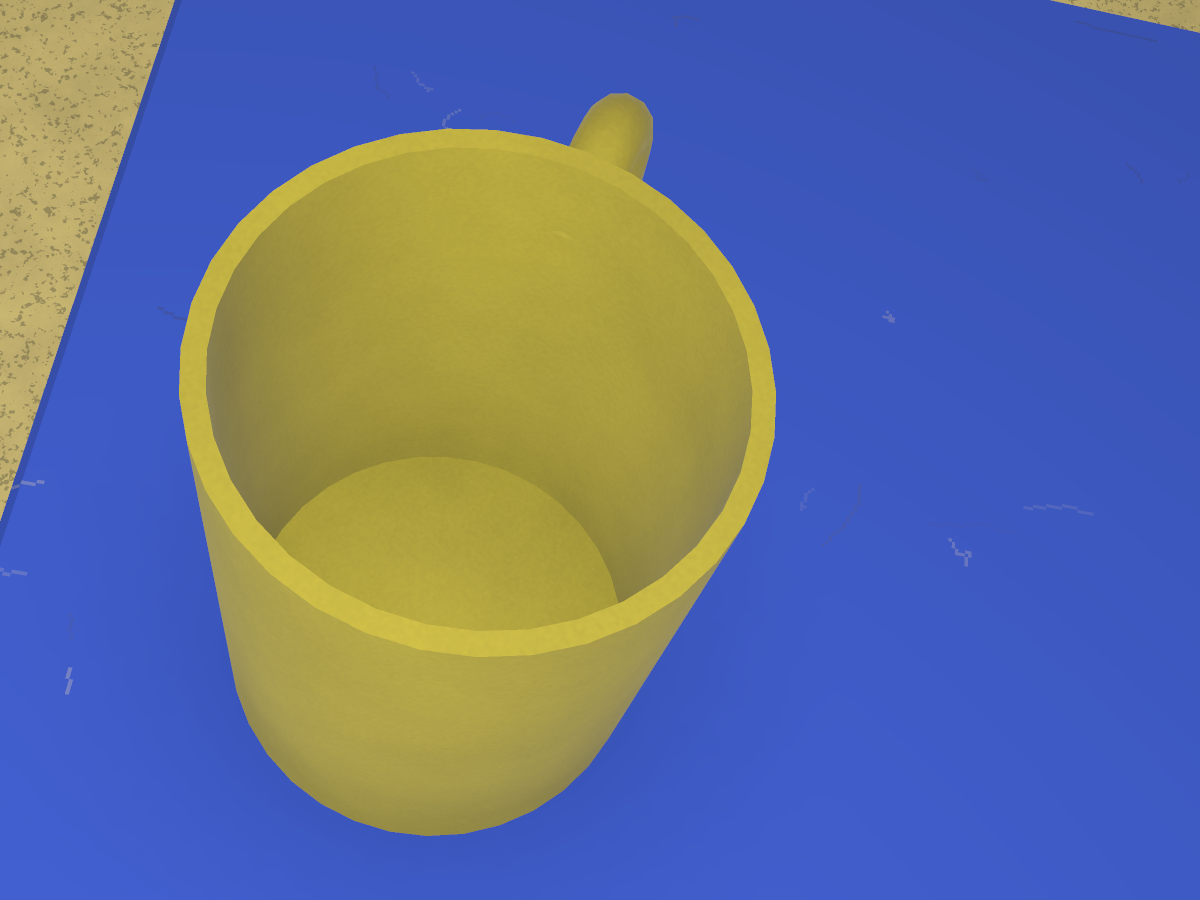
Now find how far the mug seen at (466, 459) is from the point at (498, 813).
a: 13 cm
b: 7 cm
-> b
What's the depth to the mug seen at (466, 459)?
a: 57 cm
b: 28 cm
c: 119 cm
d: 245 cm
-> b
Of the point at (498, 813) and the point at (739, 386), which is a longer way from the camera?
a: the point at (739, 386)
b: the point at (498, 813)
-> b
Along the viewing direction, how far away is the point at (1117, 874)?
a: 27 cm
b: 58 cm
-> a
Can you tell how much farther the camera is from the point at (932, 234) than from the point at (541, 182)?
a: 12 cm
b: 21 cm
-> a
What's the range from the camera to the point at (617, 600)?
a: 17 cm
b: 66 cm
c: 42 cm
d: 27 cm
-> d
How far from the camera would you say the point at (637, 103) is?
a: 22 cm
b: 14 cm
-> a
Could you work out the distance between the point at (739, 386) and the point at (541, 182)? Roughly is fine.
-> 4 cm.
